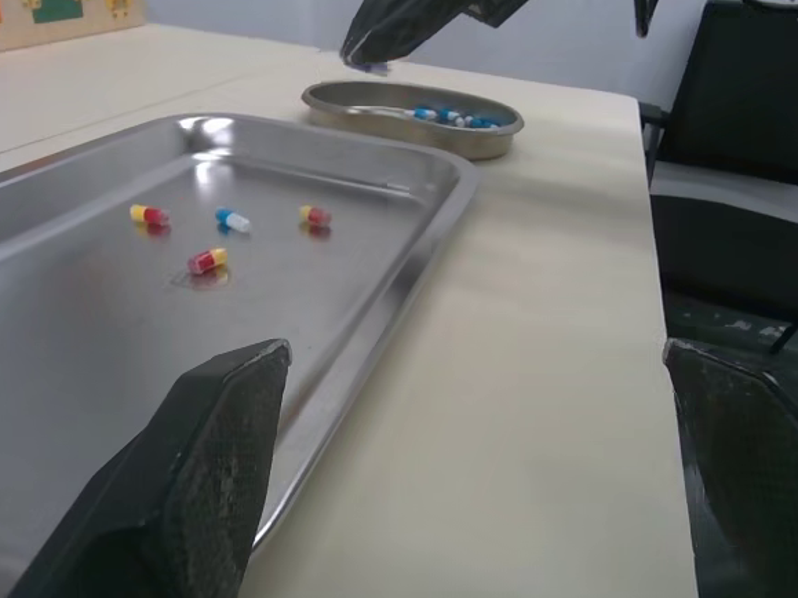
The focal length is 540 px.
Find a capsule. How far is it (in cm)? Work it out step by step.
Location: (215, 256)
Edge pixels: (189, 268), (226, 253)
Size in pixels = √((226 − 189)² + (268 − 253)²) = 40 px
Real size ≈ 1.7 cm
Distance = focal length × real size ÷ size in pixels = 540 × 1.7 ÷ 40 = 22.9 cm
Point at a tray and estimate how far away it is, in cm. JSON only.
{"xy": [319, 298], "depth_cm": 23.5}
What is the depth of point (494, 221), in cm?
32.2
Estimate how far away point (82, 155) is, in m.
0.28
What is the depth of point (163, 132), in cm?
33.2
